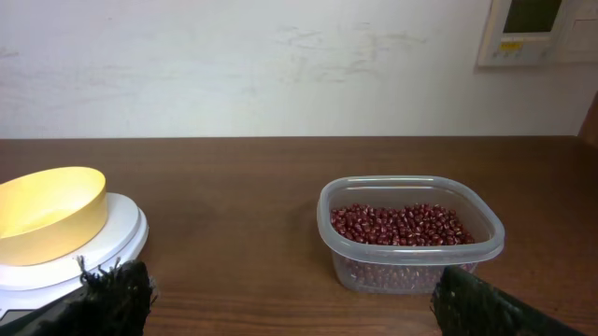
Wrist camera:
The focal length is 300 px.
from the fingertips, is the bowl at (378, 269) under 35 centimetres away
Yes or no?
yes
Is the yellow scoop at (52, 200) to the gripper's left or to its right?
left
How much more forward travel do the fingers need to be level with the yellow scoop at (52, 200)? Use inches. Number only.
8.8
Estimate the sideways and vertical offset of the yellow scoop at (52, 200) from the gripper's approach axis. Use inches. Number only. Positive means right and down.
(-11.0, 4.2)
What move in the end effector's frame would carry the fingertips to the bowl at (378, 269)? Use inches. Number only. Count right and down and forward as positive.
(2.8, 4.6, 5.1)
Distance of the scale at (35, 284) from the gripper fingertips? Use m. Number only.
0.299
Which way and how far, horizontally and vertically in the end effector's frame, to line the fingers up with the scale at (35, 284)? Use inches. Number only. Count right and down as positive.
(-9.2, 5.3)
